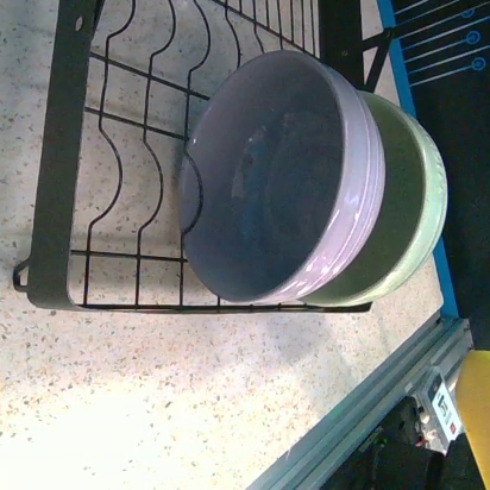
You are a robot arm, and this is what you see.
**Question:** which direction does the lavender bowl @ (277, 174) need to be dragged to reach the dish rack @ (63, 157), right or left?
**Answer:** left

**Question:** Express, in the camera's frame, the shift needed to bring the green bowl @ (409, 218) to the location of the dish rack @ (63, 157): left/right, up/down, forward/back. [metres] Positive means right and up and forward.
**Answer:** [-0.194, 0.032, -0.042]

